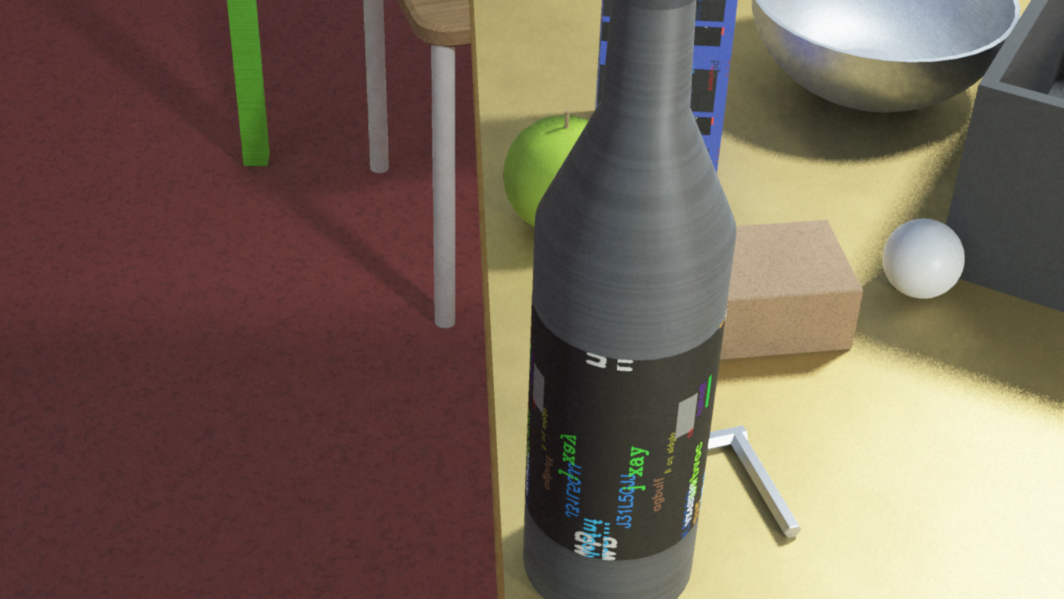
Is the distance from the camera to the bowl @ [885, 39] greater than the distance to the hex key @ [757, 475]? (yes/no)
yes
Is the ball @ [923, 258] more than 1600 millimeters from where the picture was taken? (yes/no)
no
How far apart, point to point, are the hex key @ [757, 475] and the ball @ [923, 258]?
approximately 169 millimeters
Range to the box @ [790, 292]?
approximately 818 millimeters
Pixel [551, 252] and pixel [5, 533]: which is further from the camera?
pixel [5, 533]
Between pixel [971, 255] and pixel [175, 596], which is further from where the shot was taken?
pixel [175, 596]
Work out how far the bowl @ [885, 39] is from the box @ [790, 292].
approximately 334 millimeters
